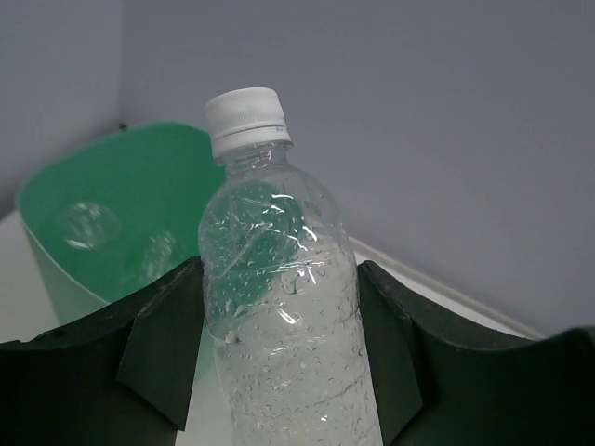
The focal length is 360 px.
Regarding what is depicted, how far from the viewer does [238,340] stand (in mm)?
126

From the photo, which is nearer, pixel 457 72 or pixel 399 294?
pixel 399 294

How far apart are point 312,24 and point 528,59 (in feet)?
0.997

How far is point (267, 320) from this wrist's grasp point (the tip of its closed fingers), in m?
0.030

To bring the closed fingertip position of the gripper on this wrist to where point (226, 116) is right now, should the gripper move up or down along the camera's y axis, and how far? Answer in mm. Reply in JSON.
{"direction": "up", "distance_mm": 56}

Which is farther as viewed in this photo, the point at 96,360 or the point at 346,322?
the point at 346,322

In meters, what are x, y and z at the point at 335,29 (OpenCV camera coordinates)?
(0.051, -0.289, 0.524)

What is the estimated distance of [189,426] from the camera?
442 mm

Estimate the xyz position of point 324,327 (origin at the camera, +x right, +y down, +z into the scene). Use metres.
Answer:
(0.009, 0.034, 0.125)

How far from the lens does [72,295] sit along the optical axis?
0.843 feet

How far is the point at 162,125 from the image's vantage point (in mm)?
394

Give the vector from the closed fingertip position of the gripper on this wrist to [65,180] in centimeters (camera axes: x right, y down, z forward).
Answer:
(-21.7, -6.1, 19.3)

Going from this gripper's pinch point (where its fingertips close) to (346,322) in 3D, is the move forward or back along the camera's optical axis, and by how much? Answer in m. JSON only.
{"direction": "back", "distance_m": 0.020}

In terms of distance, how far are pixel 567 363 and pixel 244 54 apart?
0.627 m

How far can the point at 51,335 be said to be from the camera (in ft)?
0.248

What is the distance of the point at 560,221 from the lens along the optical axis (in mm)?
654

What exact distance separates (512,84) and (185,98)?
21.10 inches

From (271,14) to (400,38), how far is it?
19.1cm

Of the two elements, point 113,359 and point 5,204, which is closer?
point 113,359

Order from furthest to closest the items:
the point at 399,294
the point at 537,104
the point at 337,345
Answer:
the point at 537,104 > the point at 337,345 > the point at 399,294

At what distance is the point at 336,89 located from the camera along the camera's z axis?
58.5cm

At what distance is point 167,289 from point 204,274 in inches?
1.09

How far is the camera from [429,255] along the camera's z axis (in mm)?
782

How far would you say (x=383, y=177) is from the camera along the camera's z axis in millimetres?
677

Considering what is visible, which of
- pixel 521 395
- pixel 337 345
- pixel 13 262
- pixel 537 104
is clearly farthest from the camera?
pixel 537 104

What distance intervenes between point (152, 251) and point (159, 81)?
34.0cm

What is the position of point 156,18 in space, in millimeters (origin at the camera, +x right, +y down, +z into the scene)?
(-229, -335, 574)
